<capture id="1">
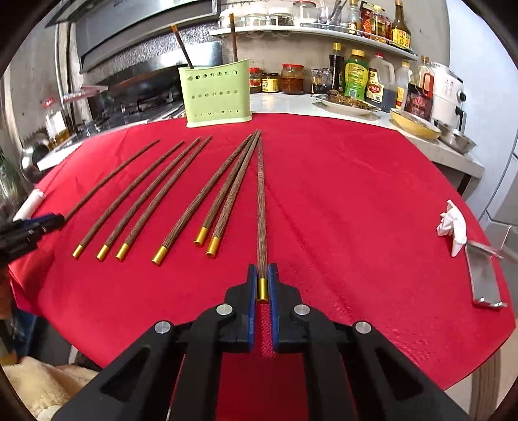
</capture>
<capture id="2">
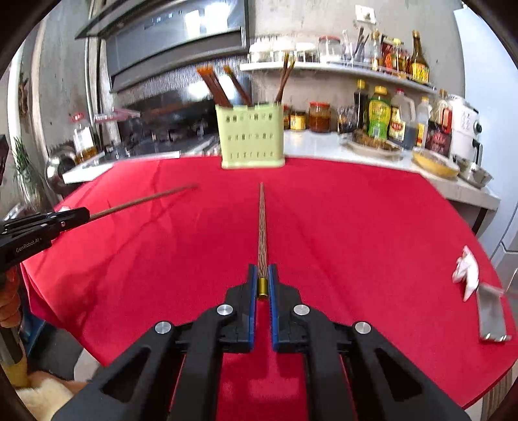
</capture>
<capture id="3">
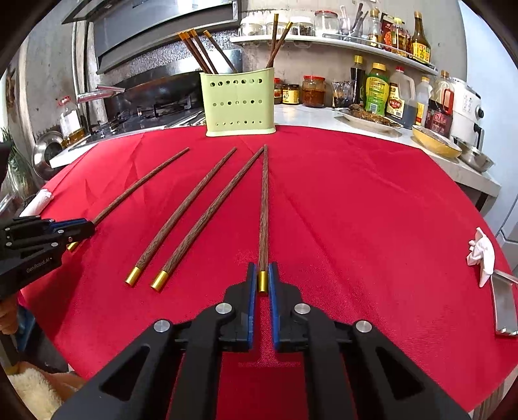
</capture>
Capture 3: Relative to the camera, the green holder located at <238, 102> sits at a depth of 0.331 m.
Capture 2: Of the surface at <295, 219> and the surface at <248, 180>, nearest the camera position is the surface at <295, 219>.
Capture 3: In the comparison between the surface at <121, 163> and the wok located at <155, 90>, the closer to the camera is the surface at <121, 163>.
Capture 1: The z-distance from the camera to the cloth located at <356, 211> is 0.182 m.
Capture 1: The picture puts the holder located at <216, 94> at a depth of 0.332 m.
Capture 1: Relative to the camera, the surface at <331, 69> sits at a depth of 0.591 m.
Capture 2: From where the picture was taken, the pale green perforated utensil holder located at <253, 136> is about 0.390 m away.
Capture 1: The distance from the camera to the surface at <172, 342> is 0.059 m.
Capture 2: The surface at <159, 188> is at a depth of 0.365 m.
